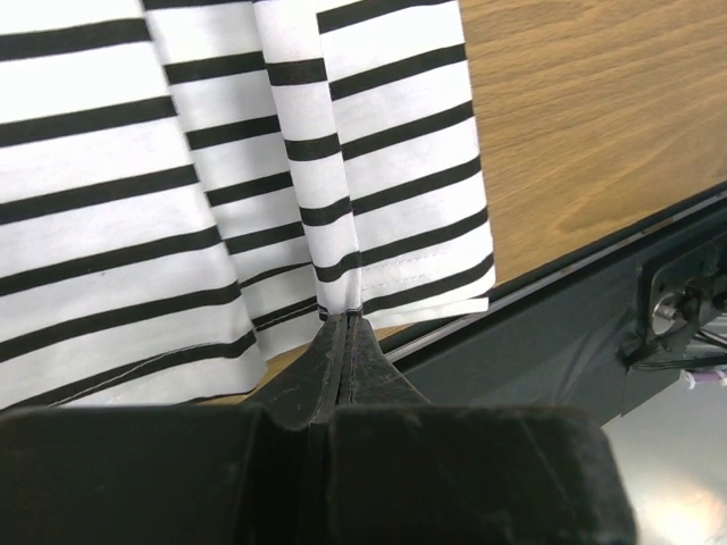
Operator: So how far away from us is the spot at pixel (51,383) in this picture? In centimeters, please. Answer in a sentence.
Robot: Relative to the camera, the spot at pixel (51,383) sits at a depth of 14.0 centimeters.
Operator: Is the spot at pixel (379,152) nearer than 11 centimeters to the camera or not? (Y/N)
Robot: N.
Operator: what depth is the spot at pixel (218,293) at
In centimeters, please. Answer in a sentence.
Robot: From where the picture was taken, the spot at pixel (218,293) is about 14.9 centimeters away.
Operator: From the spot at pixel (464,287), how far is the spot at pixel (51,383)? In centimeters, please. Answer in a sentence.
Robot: The direct distance between the spot at pixel (464,287) and the spot at pixel (51,383) works out to 15.2 centimeters.
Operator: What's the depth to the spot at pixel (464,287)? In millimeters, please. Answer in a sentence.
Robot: The spot at pixel (464,287) appears at a camera distance of 187 millimeters.
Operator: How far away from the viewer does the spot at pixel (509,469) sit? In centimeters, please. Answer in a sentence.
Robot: The camera sees the spot at pixel (509,469) at a depth of 3.2 centimeters.
